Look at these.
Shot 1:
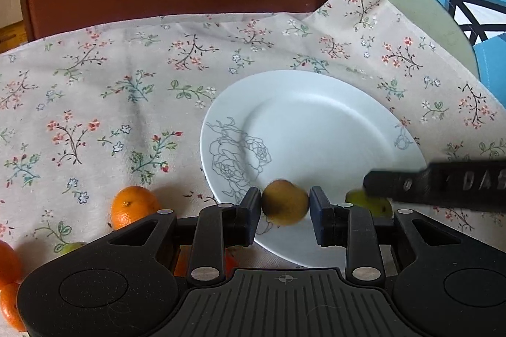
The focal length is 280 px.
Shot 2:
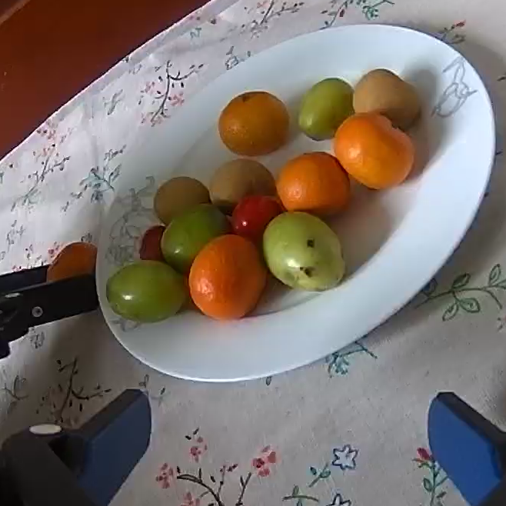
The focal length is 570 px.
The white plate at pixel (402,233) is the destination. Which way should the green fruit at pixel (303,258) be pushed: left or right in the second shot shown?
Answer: right
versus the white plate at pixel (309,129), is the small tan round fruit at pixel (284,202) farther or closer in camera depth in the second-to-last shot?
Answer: closer
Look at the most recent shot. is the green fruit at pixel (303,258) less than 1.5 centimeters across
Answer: no
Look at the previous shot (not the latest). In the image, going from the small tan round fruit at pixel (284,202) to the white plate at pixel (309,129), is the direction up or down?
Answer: up
